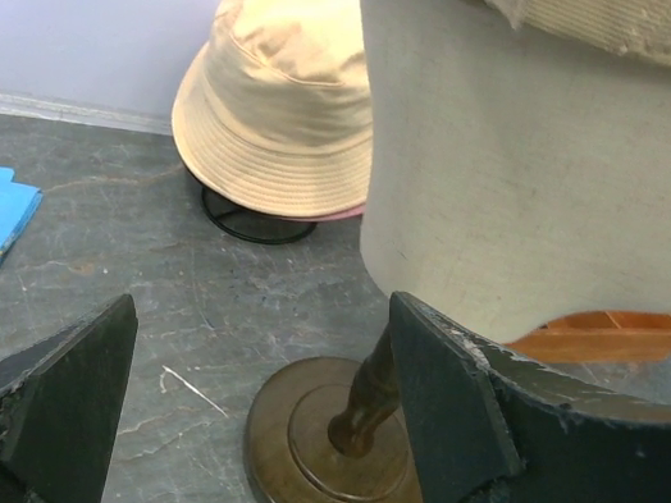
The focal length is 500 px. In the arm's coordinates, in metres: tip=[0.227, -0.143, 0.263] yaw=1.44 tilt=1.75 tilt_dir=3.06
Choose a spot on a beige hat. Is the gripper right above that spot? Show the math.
Beige hat: at (274, 100)
Spot straight below the gripper: below the image
Gap right in the image: about 0.023 m
Gap up in the image: about 0.301 m
Image right, in the arm's axes = (cos(yaw), sin(yaw)) = (cos(1.44), sin(1.44)) = (0.130, 0.991)
Image up, in the arm's axes = (-sin(yaw), cos(yaw)) = (-0.991, 0.130)
Move = gap right * image right + gap up * image up = 0.023 * (0.130, 0.991) + 0.301 * (-0.991, 0.130) = (-0.295, 0.062) m
Target = tip + move = (0.227, -0.143) + (-0.295, 0.062) = (-0.068, -0.081) m
Distance to move = sqrt((-0.295)^2 + 0.062^2) = 0.301 m
Lined up (within 0.02 m)? 0.301 >= 0.02, so no
